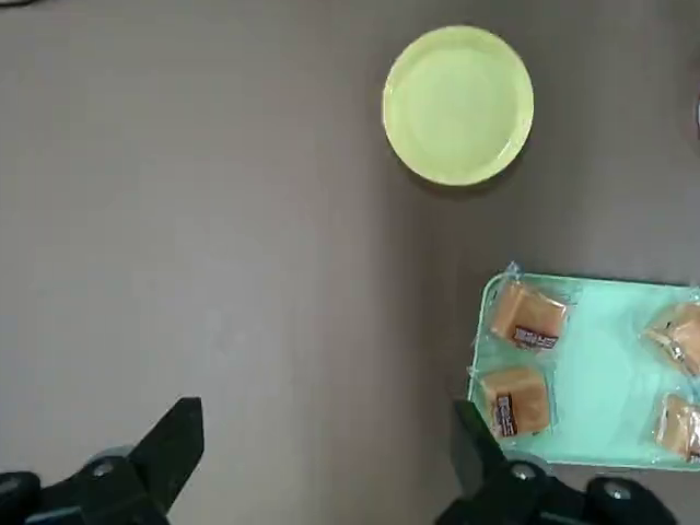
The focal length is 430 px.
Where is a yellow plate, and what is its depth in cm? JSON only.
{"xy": [457, 104], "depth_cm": 52.4}
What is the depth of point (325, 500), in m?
0.590
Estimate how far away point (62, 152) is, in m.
0.515
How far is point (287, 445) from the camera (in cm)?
57.8
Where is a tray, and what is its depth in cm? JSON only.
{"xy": [596, 378], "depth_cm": 58.5}
